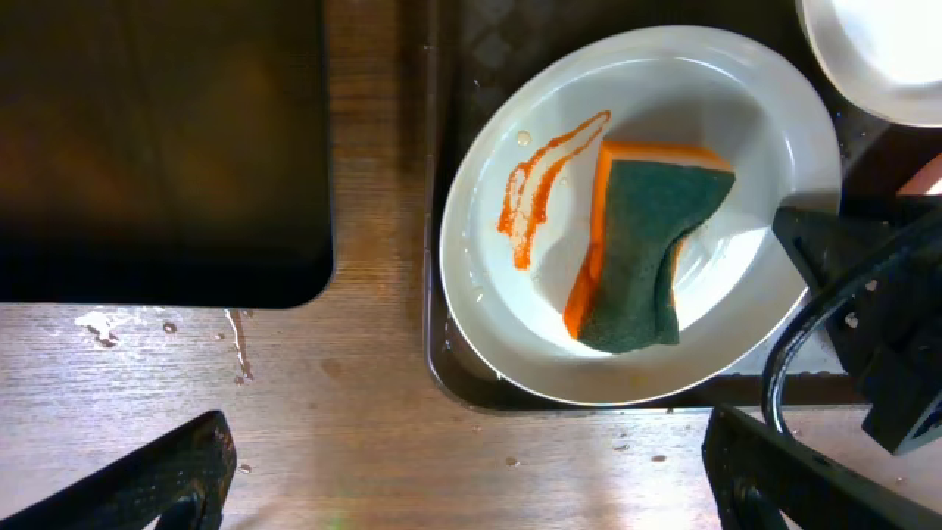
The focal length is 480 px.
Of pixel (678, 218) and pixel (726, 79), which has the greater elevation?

Pixel (678, 218)

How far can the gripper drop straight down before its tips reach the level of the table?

Roughly 14.8 centimeters

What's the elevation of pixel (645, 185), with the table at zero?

Roughly 2.8 centimeters

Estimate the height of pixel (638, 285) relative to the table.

Roughly 3.1 centimeters

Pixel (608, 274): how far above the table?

Roughly 2.3 centimeters

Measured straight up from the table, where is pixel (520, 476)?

Roughly 0.0 centimeters

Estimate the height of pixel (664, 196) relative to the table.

Roughly 3.0 centimeters

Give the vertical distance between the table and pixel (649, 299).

Roughly 3.1 centimeters

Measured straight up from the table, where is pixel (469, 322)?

Roughly 1.5 centimeters

